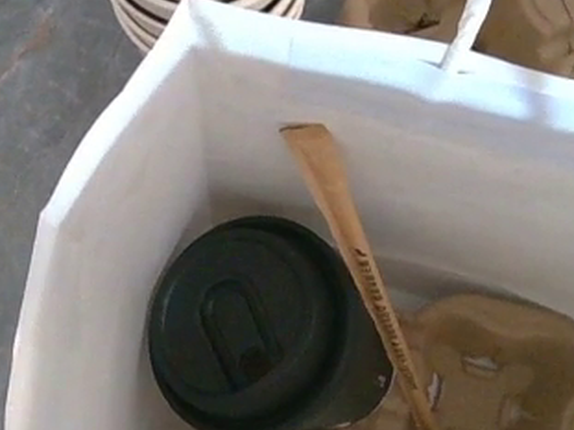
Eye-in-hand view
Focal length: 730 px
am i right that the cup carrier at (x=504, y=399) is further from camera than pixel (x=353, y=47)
yes

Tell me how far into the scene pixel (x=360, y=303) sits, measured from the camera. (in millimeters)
276

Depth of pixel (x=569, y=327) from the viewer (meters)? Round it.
0.37

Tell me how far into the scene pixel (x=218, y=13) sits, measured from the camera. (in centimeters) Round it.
16

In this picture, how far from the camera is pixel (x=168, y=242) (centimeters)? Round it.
28

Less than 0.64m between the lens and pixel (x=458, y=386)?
yes

